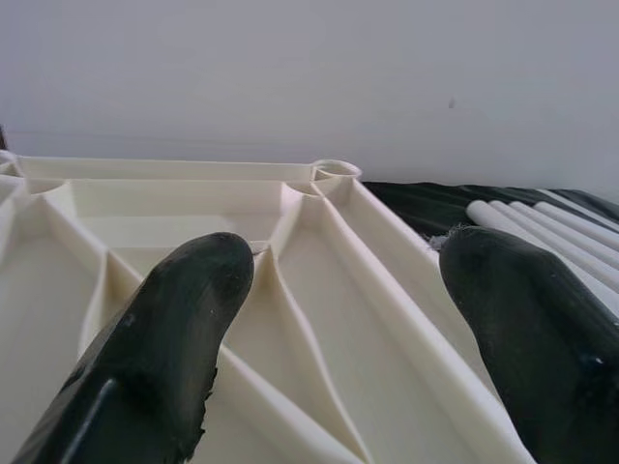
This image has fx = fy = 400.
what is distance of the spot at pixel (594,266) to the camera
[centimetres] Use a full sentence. Looking through the camera, the spot at pixel (594,266) is about 35.1 cm away.
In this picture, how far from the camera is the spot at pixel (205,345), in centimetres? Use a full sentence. The distance between the lens and the spot at pixel (205,345) is 7.5 cm.
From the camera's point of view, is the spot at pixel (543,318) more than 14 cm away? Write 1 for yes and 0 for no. 0
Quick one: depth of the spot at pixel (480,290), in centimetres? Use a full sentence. Relative to the camera, the spot at pixel (480,290) sits at a depth of 8.4 cm.
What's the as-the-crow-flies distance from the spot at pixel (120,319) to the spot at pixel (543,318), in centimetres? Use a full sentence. A straight line from the spot at pixel (120,319) to the spot at pixel (543,318) would be 6.9 cm long.
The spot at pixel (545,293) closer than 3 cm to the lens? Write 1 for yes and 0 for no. 0
